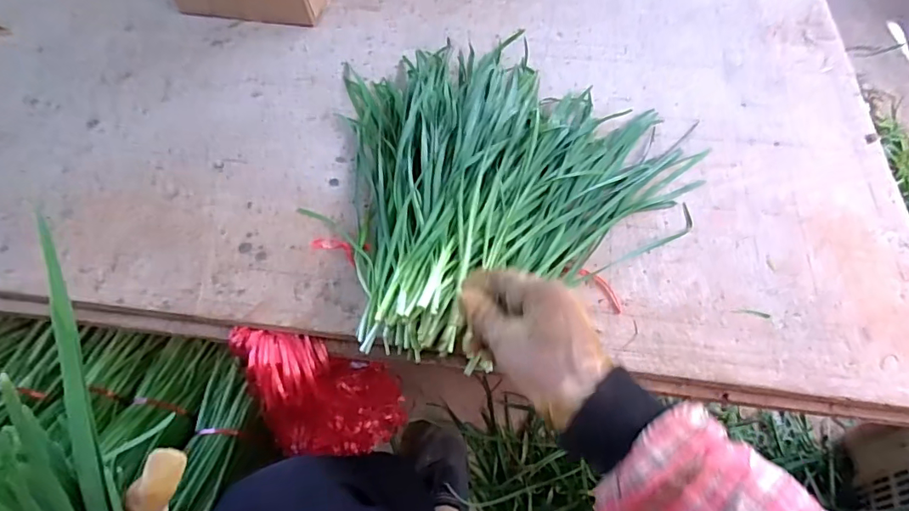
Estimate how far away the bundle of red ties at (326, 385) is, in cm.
51.7
